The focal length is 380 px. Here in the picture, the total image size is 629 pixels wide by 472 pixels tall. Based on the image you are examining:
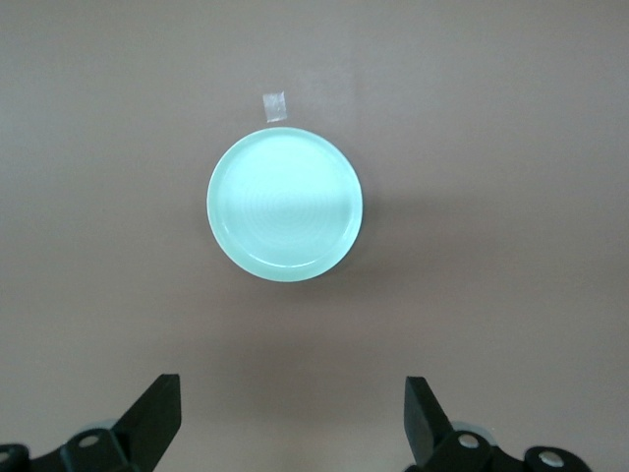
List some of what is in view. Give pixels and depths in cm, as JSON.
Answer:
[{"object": "green plate", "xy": [284, 203], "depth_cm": 46.4}]

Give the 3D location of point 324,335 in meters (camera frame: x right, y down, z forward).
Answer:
(0.010, 0.128, 0.509)

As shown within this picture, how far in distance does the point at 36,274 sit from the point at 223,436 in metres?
0.342

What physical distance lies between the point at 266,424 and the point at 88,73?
20.06 inches

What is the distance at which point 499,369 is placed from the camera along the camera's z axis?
512mm

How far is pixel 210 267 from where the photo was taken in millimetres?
492

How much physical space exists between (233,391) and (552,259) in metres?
0.459

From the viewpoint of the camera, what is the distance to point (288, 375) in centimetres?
52.7

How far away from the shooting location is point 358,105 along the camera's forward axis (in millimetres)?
435

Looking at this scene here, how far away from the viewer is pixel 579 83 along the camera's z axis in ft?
1.375

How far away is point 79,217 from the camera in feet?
1.578

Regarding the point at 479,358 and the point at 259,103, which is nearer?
the point at 259,103

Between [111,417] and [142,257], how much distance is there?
260 mm

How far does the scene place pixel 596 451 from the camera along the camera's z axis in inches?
21.19

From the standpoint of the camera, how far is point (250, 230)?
18.67 inches

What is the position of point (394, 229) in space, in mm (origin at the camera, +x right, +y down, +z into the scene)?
(95, -13, 470)

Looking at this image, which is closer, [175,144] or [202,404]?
[175,144]

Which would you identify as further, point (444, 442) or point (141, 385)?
point (141, 385)
